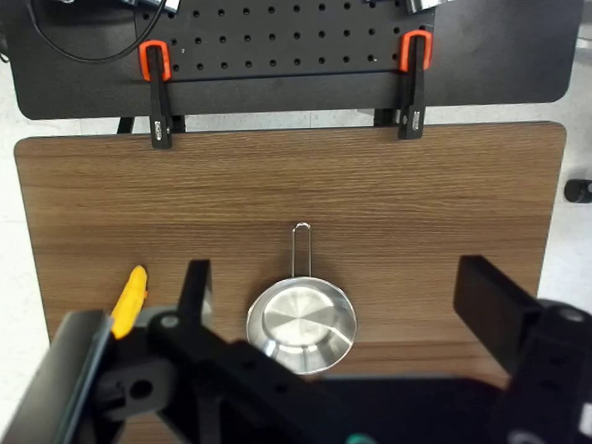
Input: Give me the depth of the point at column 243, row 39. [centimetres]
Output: 45.6 centimetres.
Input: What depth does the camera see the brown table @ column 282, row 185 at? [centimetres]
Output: The depth is 51.7 centimetres.
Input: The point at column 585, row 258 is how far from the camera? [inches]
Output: The camera is 54.3 inches from the point at column 585, row 258.
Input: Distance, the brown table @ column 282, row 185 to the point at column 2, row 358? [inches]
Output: Around 53.0 inches, point to point.
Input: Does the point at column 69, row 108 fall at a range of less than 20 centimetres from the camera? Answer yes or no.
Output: No
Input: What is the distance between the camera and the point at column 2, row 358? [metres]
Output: 1.374 metres or so.
